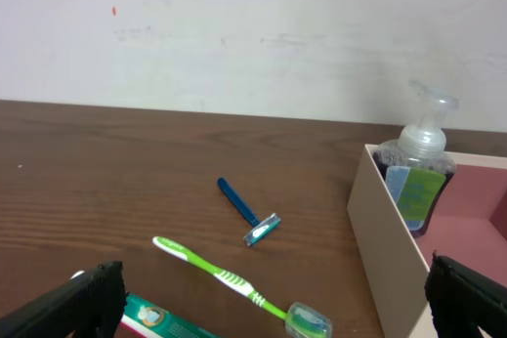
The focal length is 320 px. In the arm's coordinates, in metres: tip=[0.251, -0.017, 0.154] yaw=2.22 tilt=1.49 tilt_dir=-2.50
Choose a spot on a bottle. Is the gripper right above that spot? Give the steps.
Bottle: at (419, 172)
Spot straight below the gripper: below the picture
Gap right in the picture ≈ 0.153 m
Gap up in the picture ≈ 0.195 m
Picture right, in the arm's axes = (cos(yaw), sin(yaw)) = (cos(2.22), sin(2.22)) = (-0.605, 0.797)
Picture up, in the arm's axes = (-sin(yaw), cos(yaw)) = (-0.797, -0.605)
Move = gap right · picture right + gap up · picture up = 0.153 · (-0.605, 0.797) + 0.195 · (-0.797, -0.605) = (-0.248, 0.004) m
Target = tip + move = (0.251, -0.017) + (-0.248, 0.004) = (0.003, -0.013) m
Distance to move = √((-0.248)² + 0.004²) = 0.248 m
Lined up (within 0.02 m)? 0.248 ≥ 0.02, so no
